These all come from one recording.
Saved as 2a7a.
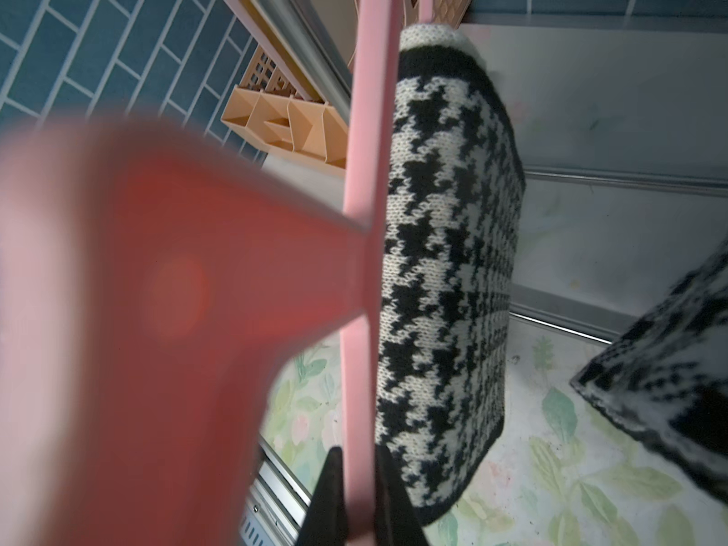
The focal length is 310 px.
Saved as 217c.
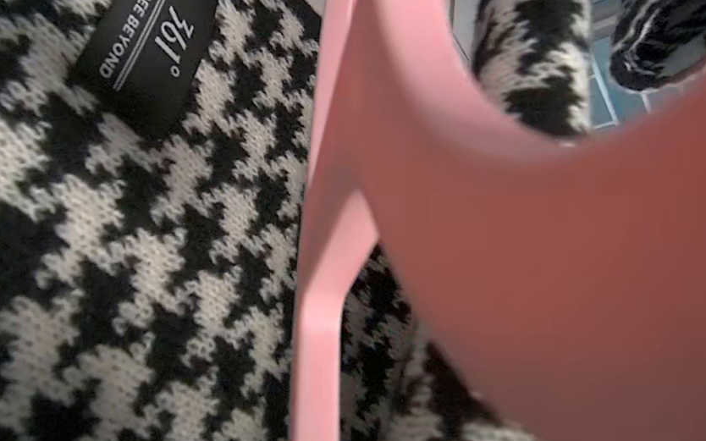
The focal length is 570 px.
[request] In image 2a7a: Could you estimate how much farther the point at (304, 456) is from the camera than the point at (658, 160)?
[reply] It's 88 mm deeper.
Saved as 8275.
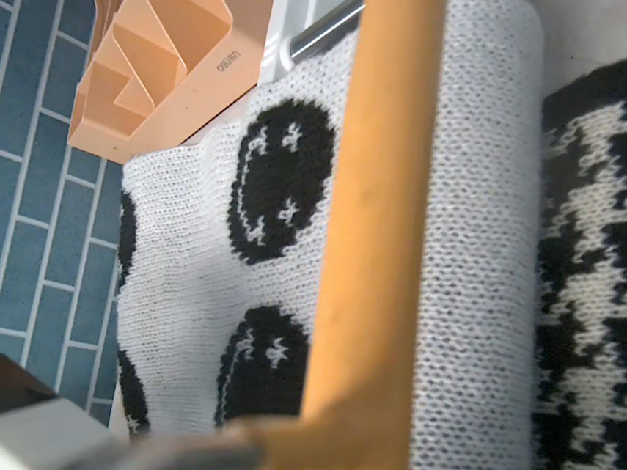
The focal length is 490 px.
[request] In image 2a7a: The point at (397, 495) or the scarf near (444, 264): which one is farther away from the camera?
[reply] Looks like the scarf near (444, 264).
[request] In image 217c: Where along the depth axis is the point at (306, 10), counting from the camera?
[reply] Its depth is about 220 mm.
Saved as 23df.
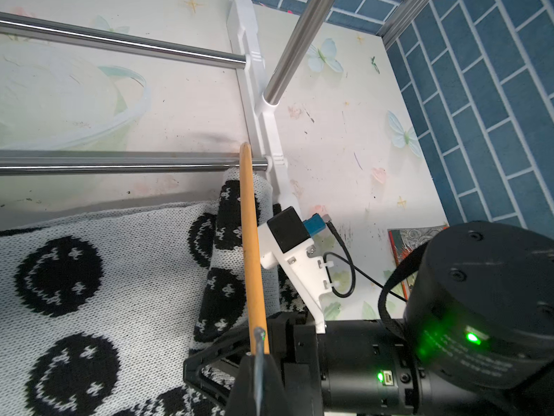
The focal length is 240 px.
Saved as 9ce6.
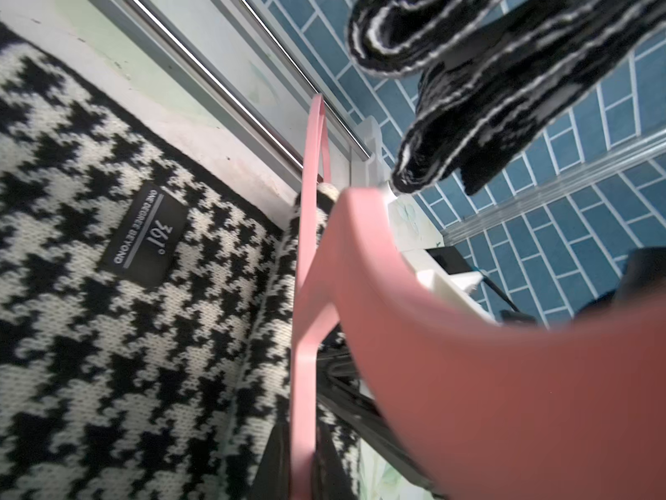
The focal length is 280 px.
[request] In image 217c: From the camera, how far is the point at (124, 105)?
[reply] Roughly 142 mm.
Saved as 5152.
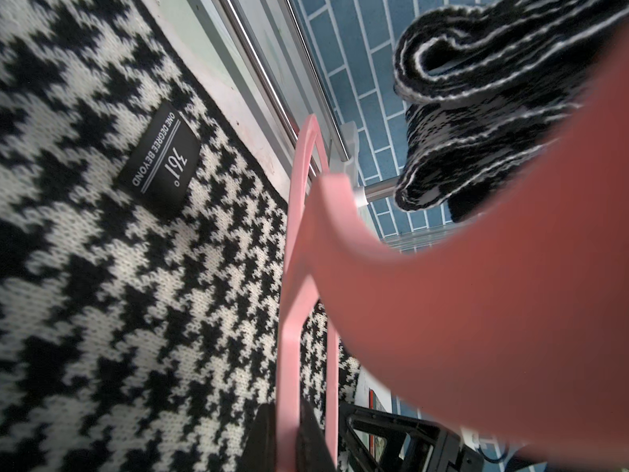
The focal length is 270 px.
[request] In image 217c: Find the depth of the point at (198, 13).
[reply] I'd estimate 167 mm.
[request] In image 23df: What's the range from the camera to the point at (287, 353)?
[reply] Its depth is about 158 mm.
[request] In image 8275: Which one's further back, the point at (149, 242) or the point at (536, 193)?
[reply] The point at (149, 242) is the more distant one.
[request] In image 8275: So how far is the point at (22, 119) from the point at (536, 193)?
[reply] About 602 mm.
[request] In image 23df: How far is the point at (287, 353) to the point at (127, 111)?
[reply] Around 316 mm, point to point.
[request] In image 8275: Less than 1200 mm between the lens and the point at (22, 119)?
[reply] yes
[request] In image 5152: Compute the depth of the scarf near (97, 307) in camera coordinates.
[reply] The depth is 99 mm.
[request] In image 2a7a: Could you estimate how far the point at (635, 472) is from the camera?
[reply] The point at (635, 472) sits about 303 mm away.
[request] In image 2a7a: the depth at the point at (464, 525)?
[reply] It's about 347 mm away.
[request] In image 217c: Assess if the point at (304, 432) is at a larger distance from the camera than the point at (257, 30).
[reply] no
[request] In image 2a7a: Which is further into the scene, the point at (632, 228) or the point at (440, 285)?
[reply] The point at (632, 228) is deeper.
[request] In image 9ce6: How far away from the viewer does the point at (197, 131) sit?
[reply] It's roughly 209 mm from the lens.
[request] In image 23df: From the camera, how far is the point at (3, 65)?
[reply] The camera is 248 mm from the point at (3, 65).
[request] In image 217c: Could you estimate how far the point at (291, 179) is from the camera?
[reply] 198 mm or so.
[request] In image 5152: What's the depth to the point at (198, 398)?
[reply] 134 mm, roughly.
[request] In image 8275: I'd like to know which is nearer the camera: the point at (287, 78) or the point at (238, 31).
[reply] the point at (287, 78)
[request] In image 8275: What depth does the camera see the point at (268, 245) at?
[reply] The camera is 224 mm from the point at (268, 245).
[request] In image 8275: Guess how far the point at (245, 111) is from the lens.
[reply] Depth: 252 mm.
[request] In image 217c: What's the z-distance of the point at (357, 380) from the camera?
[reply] The camera is 212 mm from the point at (357, 380).
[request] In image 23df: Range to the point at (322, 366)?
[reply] Estimated at 153 mm.
